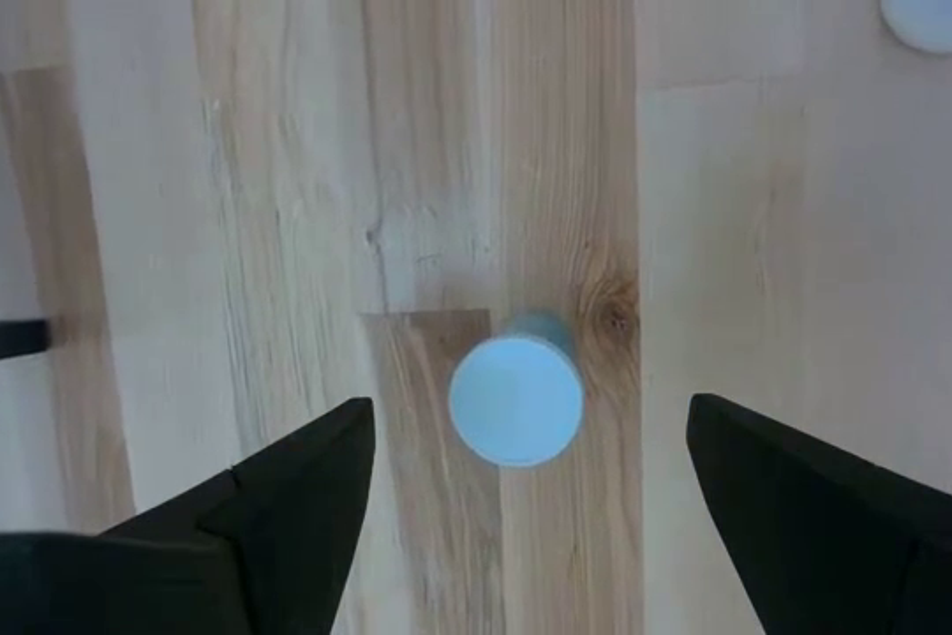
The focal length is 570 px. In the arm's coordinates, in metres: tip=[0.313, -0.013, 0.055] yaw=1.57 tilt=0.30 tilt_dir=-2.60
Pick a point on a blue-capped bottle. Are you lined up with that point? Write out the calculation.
Blue-capped bottle: pixel (517, 401)
Going straight down, the gripper lands at: (531, 421)
Error right in the image ≈ -0.003 m
Error up in the image ≈ 0.004 m
Image right, in the arm's axes = (cos(yaw), sin(yaw)) = (cos(1.57), sin(1.57)) = (0.001, 1.000)
Image up, in the arm's axes = (-sin(yaw), cos(yaw)) = (-1.000, 0.001)
Move = error right · image right + error up · image up = -0.003 · (0.001, 1.000) + 0.004 · (-1.000, 0.001) = (-0.004, -0.003) m
New position = tip + move = (0.313, -0.013) + (-0.004, -0.003) = (0.309, -0.016) m
Distance to move = √((-0.004)² + (-0.003)²) = 0.005 m
Lined up (within 0.02 m)? 0.005 < 0.02, so yes
